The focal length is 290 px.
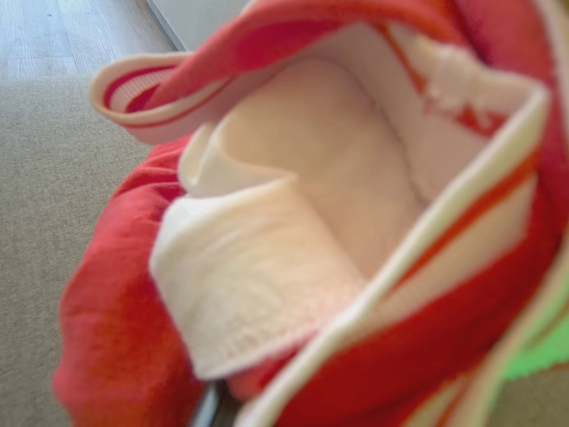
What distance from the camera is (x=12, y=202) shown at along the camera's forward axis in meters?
0.536

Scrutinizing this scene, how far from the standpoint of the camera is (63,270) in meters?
0.482

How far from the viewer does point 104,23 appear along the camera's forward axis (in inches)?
38.56

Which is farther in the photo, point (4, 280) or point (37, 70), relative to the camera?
point (37, 70)

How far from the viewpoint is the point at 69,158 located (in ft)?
2.038

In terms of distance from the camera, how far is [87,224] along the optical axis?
1.775 ft

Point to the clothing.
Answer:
(300,237)

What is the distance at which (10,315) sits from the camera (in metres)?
0.428

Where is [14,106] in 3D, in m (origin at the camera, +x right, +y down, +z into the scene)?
(-0.615, -0.244, 0.675)

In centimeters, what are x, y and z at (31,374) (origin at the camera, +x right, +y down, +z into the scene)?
(-33.4, 21.3, 39.0)

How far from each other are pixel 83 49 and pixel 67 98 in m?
0.244

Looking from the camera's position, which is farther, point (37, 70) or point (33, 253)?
point (37, 70)

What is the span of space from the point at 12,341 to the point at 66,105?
0.551m

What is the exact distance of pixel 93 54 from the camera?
33.80 inches

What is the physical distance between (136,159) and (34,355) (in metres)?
0.399

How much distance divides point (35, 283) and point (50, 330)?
8.3 centimetres

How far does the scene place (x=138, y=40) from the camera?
95.4cm
